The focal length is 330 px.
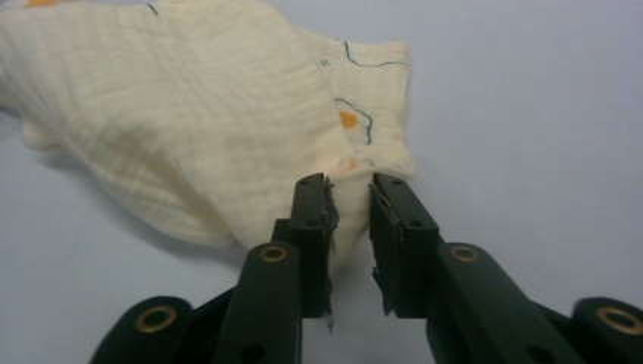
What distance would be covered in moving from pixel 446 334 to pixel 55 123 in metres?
0.136

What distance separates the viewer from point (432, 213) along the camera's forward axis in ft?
0.465

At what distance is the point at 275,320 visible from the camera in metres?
0.053

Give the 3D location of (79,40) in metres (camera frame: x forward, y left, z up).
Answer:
(0.119, 0.087, 0.051)

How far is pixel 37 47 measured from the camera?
11.1cm

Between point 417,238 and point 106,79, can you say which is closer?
point 417,238

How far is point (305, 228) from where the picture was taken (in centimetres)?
7.5

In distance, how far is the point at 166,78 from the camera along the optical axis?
121 millimetres

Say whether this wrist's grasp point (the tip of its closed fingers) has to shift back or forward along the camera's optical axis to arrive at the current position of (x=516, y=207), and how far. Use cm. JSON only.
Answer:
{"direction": "forward", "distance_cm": 2.7}

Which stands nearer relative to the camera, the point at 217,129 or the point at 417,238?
the point at 417,238

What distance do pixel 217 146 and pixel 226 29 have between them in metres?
0.098

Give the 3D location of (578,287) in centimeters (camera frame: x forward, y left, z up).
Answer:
(12.2, -9.6, -3.9)

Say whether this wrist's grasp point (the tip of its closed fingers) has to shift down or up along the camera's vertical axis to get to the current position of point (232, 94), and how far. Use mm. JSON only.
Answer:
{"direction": "up", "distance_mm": 39}

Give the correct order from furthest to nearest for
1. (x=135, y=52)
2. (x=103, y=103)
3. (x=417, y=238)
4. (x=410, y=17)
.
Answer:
(x=410, y=17), (x=135, y=52), (x=103, y=103), (x=417, y=238)

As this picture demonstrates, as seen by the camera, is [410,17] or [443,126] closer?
[443,126]

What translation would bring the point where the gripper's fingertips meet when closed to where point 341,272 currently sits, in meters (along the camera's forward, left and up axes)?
(0.021, 0.000, -0.030)

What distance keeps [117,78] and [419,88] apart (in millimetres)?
141

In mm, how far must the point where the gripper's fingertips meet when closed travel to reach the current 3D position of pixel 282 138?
31

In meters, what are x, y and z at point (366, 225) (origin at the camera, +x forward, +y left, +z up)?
(0.107, -0.015, -0.014)

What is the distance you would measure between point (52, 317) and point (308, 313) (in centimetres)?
12.5

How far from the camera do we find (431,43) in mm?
196

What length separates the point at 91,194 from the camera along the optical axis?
165 mm

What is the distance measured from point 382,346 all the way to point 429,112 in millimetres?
113

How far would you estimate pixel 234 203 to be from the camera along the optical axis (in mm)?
100

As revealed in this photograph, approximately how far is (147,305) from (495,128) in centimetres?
16.3

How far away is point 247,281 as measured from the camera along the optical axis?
62mm

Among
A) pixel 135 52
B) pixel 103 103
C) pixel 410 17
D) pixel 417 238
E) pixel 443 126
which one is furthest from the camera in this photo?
pixel 410 17
